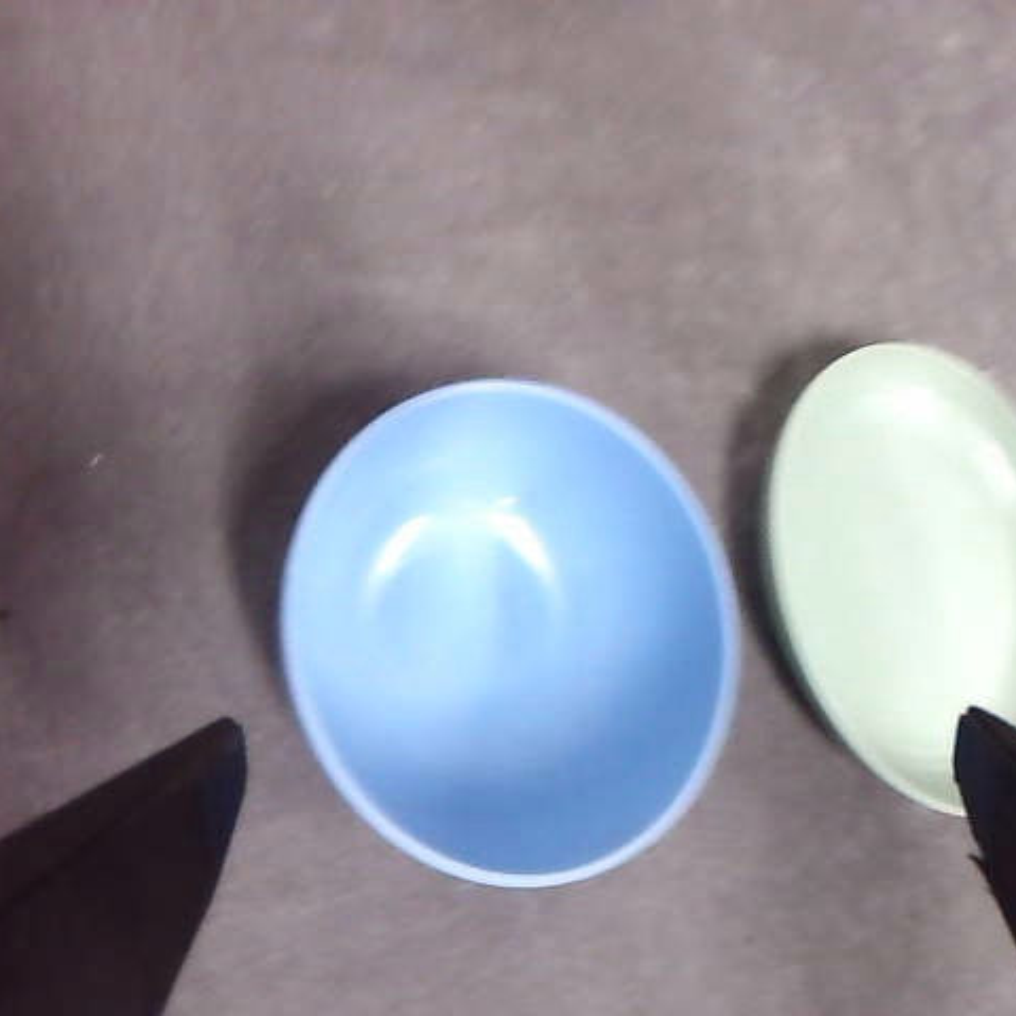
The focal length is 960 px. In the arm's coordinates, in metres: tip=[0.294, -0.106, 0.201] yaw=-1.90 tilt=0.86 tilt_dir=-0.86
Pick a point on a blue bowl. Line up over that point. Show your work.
Blue bowl: pixel (511, 629)
Spot straight below the gripper: (283, 815)
Gap right in the image ≈ 0.064 m
Gap up in the image ≈ 0.058 m
Image right, in the arm's axes = (cos(yaw), sin(yaw)) = (cos(-1.90), sin(-1.90)) = (-0.323, -0.946)
Image up, in the arm's axes = (-sin(yaw), cos(yaw)) = (0.946, -0.323)
Move = gap right × image right + gap up × image up = 0.064 × (-0.323, -0.946) + 0.058 × (0.946, -0.323) = (0.034, -0.079) m
Goal = tip + move = (0.294, -0.106) + (0.034, -0.079) = (0.328, -0.185) m
Distance to move = √(0.034² + (-0.079)²) = 0.086 m
Already lined up (within 0.02 m)? 0.086 ≥ 0.02, so no
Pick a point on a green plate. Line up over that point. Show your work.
Green plate: pixel (932, 572)
Spot straight below the gripper: (283, 815)
Gap right in the image ≈ 0.271 m
Gap up in the image ≈ 0.107 m
Image right, in the arm's axes = (cos(yaw), sin(yaw)) = (cos(-1.90), sin(-1.90)) = (-0.323, -0.946)
Image up, in the arm's axes = (-sin(yaw), cos(yaw)) = (0.946, -0.323)
Move = gap right × image right + gap up × image up = 0.271 × (-0.323, -0.946) + 0.107 × (0.946, -0.323) = (0.014, -0.291) m
Goal = tip + move = (0.294, -0.106) + (0.014, -0.291) = (0.308, -0.397) m
Distance to move = √(0.014² + (-0.291)²) = 0.291 m
Already lined up (within 0.02 m)? 0.291 ≥ 0.02, so no
